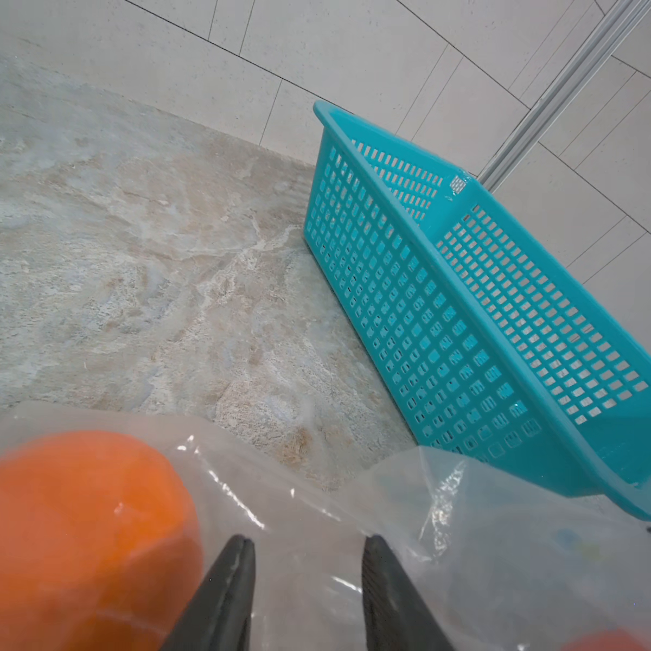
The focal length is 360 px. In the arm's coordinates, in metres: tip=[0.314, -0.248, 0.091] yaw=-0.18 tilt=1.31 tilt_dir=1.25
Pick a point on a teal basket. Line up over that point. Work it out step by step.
Teal basket: pixel (522, 383)
Spot straight below the gripper: (212, 620)
Error right in the picture ≈ 0.108 m
Error up in the picture ≈ 0.079 m
Picture right, in the arm's axes = (cos(yaw), sin(yaw)) = (cos(-0.18), sin(-0.18)) = (0.984, -0.179)
Picture up, in the arm's axes = (-sin(yaw), cos(yaw)) = (0.179, 0.984)
Move = error right × picture right + error up × picture up = 0.108 × (0.984, -0.179) + 0.079 × (0.179, 0.984) = (0.120, 0.058) m
New position = tip + move = (0.314, -0.248) + (0.120, 0.058) = (0.434, -0.190) m
Distance to move = √(0.120² + 0.058²) = 0.133 m
Lined up to begin with (within 0.02 m)? 0.133 ≥ 0.02, so no
